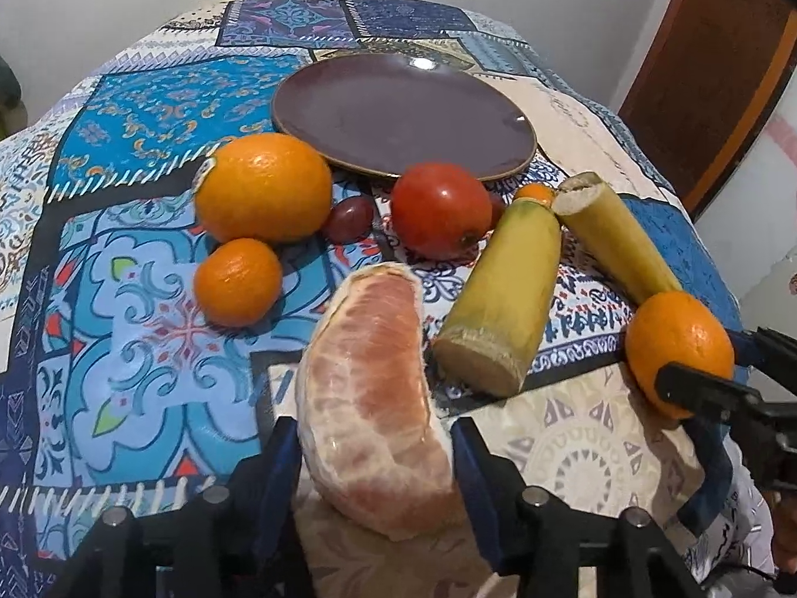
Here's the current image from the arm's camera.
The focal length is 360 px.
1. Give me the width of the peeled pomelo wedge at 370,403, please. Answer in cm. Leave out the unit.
4.2
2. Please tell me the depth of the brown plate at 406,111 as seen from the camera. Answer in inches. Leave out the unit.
9.6
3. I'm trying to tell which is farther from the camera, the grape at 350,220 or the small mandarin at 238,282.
grape
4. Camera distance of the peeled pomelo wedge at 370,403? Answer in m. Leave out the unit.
0.107
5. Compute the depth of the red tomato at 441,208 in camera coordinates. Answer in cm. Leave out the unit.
14.7
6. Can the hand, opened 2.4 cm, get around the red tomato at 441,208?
Nope.
